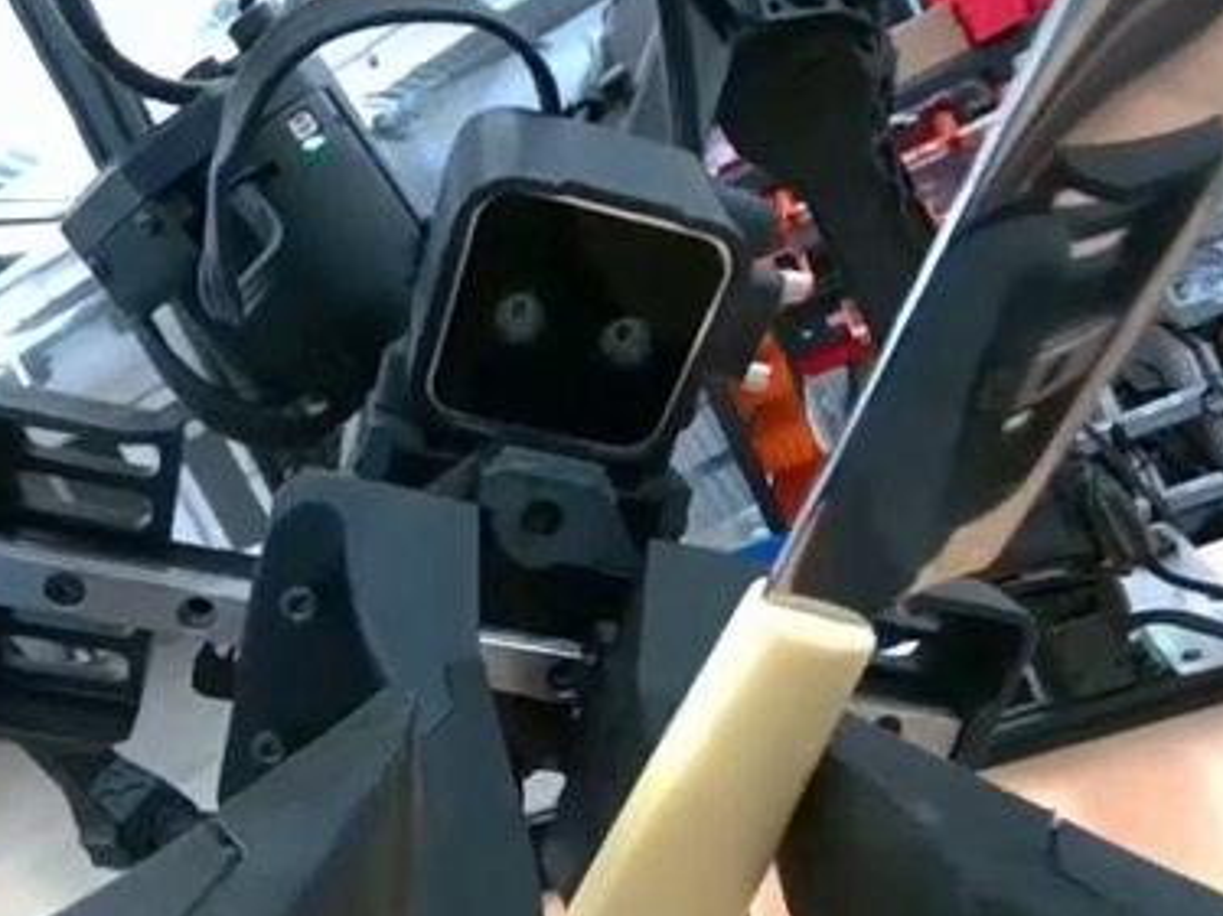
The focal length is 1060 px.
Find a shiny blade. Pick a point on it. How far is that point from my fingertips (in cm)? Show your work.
Where the fingertips would meet: pixel (584, 730), depth ≈ 10.9 cm
Shiny blade: pixel (1178, 44), depth ≈ 6.7 cm
Ahead = object depth - fingertip depth = 6.7 - 10.9 = -4.2 cm
Right of the fingertips ≈ 3.4 cm
Down from the fingertips ≈ -5.1 cm
Distance = √(ahead² + right² + down²) = √((-4.2)² + 3.4² + (-5.1)²) = 7.4 cm
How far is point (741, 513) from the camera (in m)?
2.653
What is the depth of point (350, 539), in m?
0.149
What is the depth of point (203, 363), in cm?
24.4
